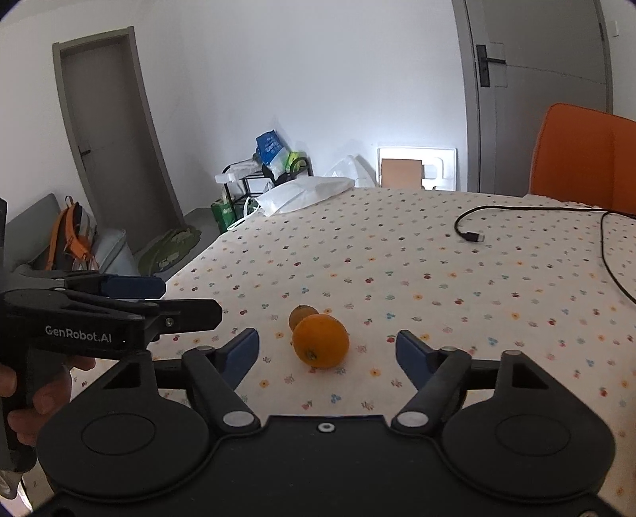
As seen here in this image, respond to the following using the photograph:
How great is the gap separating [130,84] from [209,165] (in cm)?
112.5

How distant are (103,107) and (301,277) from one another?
8.670 ft

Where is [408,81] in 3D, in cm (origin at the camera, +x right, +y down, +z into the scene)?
(44.8, -98.8, 135.9)

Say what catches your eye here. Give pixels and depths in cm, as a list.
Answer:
- worktop [397, 258]: 31.3 cm

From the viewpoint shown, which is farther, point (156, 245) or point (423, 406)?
point (156, 245)

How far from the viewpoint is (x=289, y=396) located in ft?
0.636

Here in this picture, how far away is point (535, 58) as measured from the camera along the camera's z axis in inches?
36.93

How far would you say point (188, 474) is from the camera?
3.8cm

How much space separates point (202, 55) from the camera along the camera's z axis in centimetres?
172.8

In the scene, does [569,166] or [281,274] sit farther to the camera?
[569,166]

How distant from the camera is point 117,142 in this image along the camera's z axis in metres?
1.896

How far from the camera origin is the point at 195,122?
2112 mm

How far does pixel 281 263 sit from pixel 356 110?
1.549 m

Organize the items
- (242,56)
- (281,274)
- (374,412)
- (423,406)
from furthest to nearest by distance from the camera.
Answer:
(242,56) > (281,274) > (374,412) > (423,406)

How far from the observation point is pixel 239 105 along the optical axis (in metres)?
1.880

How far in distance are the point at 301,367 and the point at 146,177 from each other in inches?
105.07

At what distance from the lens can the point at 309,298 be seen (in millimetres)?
282

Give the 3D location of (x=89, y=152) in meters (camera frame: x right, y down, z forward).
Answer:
(-1.924, -0.899, 1.704)
